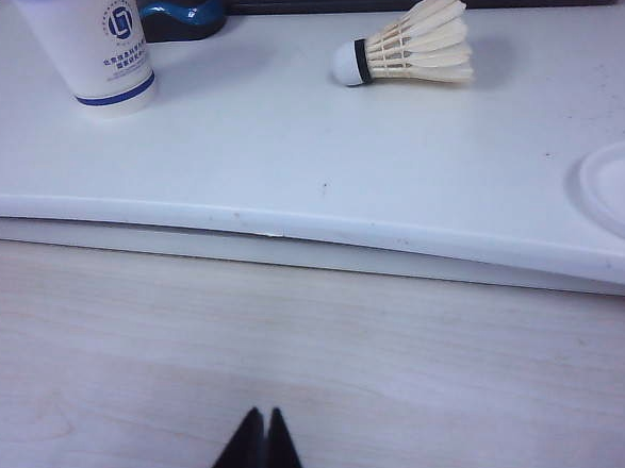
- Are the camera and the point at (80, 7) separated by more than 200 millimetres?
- yes
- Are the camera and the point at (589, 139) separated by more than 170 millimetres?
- yes
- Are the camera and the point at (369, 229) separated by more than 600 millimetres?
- no
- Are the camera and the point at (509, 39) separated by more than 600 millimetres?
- no
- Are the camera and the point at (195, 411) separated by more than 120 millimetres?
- yes
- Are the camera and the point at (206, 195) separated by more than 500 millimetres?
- no
